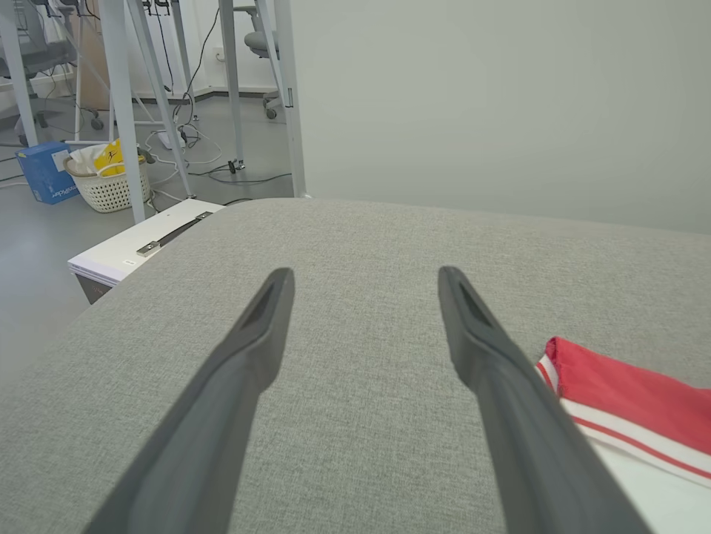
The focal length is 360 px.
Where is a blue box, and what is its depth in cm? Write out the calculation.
Pixel: (41, 158)
Edge pixels: (40, 144), (57, 202)
Span in pixels = sqrt((57 - 40)^2 + (202 - 144)^2) = 60 px
Actual span: about 22.8 cm
Distance = focal length * actual span / span in pixels = 360 * 22.8 / 60 = 136.8 cm
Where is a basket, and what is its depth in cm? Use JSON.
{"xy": [103, 190], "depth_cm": 131.1}
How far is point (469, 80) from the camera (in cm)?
57.1
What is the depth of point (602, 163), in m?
0.579
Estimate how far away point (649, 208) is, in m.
0.595
